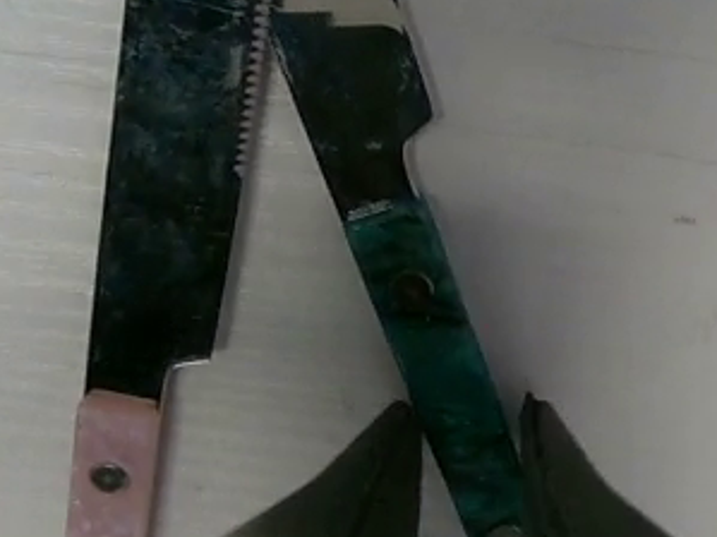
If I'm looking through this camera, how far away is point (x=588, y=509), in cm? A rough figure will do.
9cm.

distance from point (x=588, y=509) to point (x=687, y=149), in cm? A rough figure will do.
6cm.

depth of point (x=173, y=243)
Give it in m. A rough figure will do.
0.14m.

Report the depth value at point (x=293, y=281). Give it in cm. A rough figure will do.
14cm.

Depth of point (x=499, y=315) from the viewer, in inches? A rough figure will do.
6in.

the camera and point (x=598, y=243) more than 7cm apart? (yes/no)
Yes.

